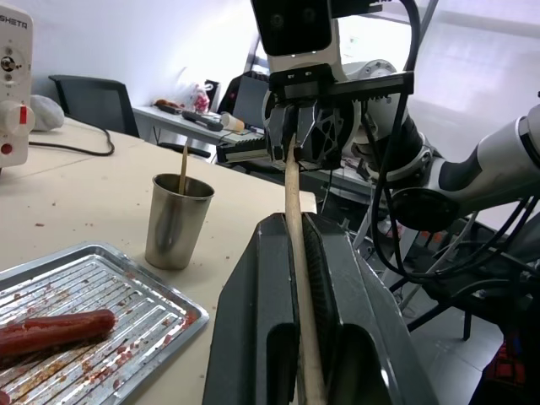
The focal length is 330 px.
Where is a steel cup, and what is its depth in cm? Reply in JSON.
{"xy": [177, 218], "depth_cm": 32.6}
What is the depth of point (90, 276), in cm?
28.9
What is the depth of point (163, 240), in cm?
33.3
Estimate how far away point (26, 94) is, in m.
0.401
